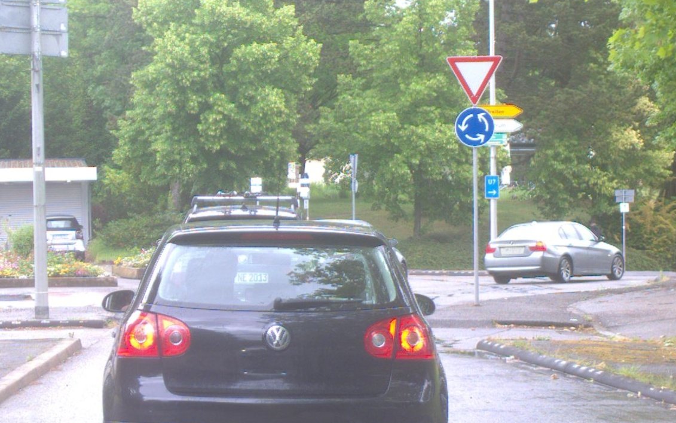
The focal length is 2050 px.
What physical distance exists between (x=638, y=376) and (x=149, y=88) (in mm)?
59842

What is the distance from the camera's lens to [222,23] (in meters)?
65.7

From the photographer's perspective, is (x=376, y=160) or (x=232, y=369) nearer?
(x=232, y=369)

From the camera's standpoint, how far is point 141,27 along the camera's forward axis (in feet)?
256

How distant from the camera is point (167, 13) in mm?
65809

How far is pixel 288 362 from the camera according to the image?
31.2 ft

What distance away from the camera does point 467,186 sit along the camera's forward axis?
69319mm

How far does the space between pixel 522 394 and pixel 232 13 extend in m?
47.8

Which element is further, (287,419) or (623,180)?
(623,180)

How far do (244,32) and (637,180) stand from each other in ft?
54.8

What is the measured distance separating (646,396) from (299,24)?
1922 inches

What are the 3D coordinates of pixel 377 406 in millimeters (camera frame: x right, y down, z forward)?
(183, 904, 9557)

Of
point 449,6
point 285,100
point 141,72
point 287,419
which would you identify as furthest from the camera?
point 141,72

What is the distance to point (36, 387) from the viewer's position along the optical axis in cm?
1725

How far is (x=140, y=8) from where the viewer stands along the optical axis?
78.5 meters

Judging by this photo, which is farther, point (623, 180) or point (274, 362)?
point (623, 180)

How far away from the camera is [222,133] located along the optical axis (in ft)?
211

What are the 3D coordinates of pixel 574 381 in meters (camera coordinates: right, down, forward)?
(2.20, 1.57, 19.18)

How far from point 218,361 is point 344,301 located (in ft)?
2.59

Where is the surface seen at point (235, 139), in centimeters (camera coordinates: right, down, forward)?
(-321, -225, 6418)

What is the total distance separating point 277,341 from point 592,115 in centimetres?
6323

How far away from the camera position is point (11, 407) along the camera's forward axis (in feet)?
51.3

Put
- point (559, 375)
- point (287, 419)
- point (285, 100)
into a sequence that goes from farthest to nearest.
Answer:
1. point (285, 100)
2. point (559, 375)
3. point (287, 419)
